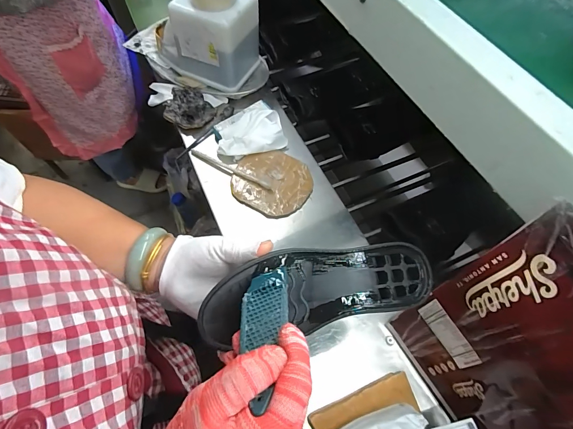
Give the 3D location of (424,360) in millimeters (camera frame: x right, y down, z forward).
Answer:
(195, 210, 479)

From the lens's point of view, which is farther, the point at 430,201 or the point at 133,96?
the point at 133,96

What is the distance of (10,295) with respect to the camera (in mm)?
188

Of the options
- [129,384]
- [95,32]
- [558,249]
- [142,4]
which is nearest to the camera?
[129,384]

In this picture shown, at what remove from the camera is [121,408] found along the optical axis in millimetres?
227

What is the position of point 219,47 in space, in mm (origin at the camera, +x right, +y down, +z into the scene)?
(-143, -348, 660)

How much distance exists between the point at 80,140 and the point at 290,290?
39.81 inches

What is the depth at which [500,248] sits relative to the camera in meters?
0.330

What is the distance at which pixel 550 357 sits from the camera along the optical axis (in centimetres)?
30.8

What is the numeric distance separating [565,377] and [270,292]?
271mm

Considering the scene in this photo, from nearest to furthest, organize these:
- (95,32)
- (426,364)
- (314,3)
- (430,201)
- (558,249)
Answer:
(558,249), (426,364), (430,201), (314,3), (95,32)

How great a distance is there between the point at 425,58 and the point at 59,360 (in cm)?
44.5

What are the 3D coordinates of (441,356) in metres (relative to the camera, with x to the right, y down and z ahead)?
(0.203, 0.188, 0.443)

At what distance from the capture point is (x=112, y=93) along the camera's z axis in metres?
0.983

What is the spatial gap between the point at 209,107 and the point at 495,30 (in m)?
0.540

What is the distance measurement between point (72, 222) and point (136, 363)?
0.529 feet

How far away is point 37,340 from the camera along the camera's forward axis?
0.193m

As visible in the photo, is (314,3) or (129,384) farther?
(314,3)

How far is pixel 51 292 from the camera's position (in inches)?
8.20

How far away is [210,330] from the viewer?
27.2cm

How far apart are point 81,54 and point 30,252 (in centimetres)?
91.1

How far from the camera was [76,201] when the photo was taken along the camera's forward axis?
0.330 m

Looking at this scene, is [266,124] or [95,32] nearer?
[266,124]
